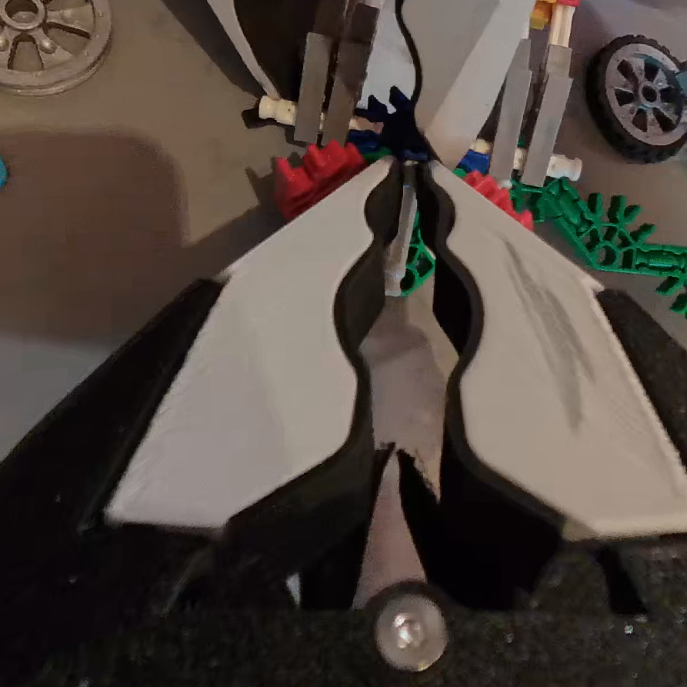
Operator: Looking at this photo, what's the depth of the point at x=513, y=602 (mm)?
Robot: 170 mm
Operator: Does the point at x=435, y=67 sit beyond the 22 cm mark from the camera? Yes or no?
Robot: no
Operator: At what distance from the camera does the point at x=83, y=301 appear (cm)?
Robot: 15 cm
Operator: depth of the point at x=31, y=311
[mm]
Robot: 151 mm
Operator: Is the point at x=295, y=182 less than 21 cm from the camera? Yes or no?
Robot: yes
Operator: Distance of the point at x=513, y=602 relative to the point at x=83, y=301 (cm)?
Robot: 13 cm
